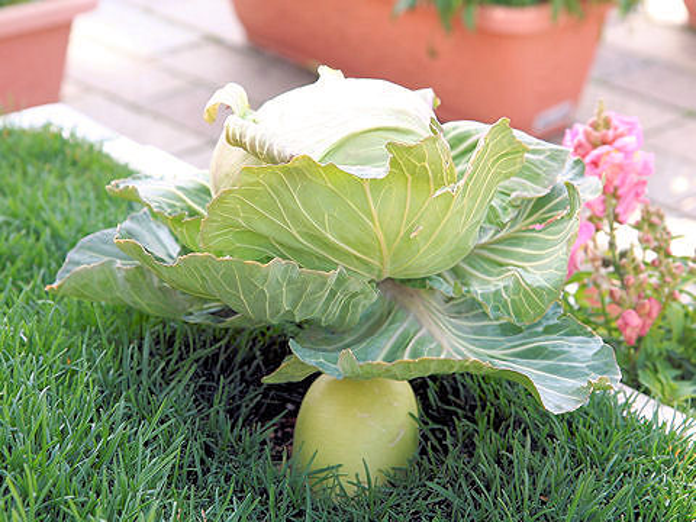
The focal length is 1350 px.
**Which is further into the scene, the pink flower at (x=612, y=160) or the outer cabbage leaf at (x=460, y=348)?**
In this photo, of the pink flower at (x=612, y=160) and the outer cabbage leaf at (x=460, y=348), the more distant one is the pink flower.

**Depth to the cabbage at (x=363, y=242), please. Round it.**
The camera sees the cabbage at (x=363, y=242) at a depth of 0.95m.

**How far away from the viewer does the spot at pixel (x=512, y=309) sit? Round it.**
The spot at pixel (x=512, y=309) appears at a camera distance of 1.01m.

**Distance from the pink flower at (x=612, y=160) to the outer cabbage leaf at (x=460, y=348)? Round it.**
Measured in 3D, the distance from the outer cabbage leaf at (x=460, y=348) to the pink flower at (x=612, y=160) is 0.29m.

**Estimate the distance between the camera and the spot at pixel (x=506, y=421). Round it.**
The camera is separated from the spot at pixel (x=506, y=421) by 1.05m.

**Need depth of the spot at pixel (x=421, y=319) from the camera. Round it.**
Looking through the camera, the spot at pixel (x=421, y=319) is about 1.01m away.

